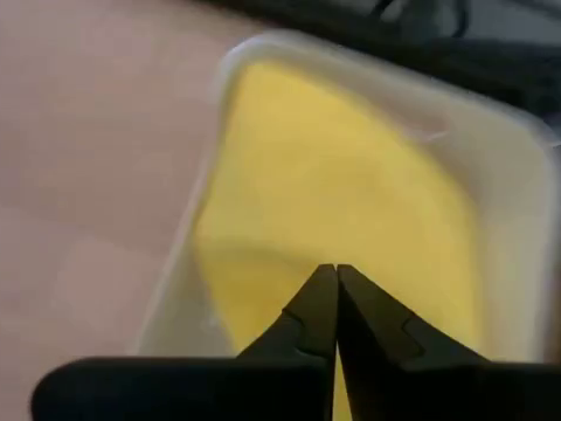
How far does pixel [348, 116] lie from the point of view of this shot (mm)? Maybe 140 millimeters.
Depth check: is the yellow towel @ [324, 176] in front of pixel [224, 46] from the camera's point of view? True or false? True.
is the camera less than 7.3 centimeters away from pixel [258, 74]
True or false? False.
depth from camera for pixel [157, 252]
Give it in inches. Looks like 8.0 inches.
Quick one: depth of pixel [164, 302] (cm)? It's about 19.6 centimeters away.
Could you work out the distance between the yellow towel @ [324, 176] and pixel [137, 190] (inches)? About 4.6 inches, straight-line.
